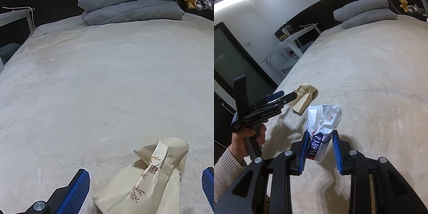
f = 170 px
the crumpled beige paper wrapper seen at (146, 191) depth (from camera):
11.0 cm
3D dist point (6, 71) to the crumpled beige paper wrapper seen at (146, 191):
62.2 cm
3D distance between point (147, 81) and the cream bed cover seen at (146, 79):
0.9 cm
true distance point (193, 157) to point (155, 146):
7.1 cm
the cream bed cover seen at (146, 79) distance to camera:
33.0 cm
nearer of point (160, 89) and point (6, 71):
point (160, 89)
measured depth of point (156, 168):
11.9 cm
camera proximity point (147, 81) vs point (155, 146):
point (155, 146)
